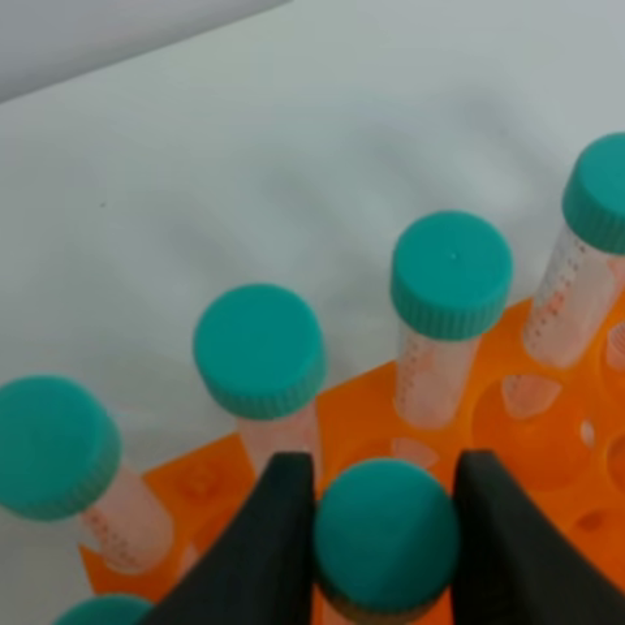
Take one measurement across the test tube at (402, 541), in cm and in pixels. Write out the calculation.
True span: about 1.9 cm
Endpoints: (314, 541), (458, 541)
Span in pixels = 458 - 314 = 144 px
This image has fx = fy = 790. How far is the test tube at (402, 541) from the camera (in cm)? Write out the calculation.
Distance from the camera = focal length * true span / span in pixels = 790 * 1.9 / 144 = 10.4 cm
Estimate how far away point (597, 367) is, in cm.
19.8
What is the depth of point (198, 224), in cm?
29.2
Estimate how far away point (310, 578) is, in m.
0.11
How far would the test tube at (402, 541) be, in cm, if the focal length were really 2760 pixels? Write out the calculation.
Distance from the camera = focal length * true span / span in pixels = 2760 * 1.9 / 144 = 36.4 cm
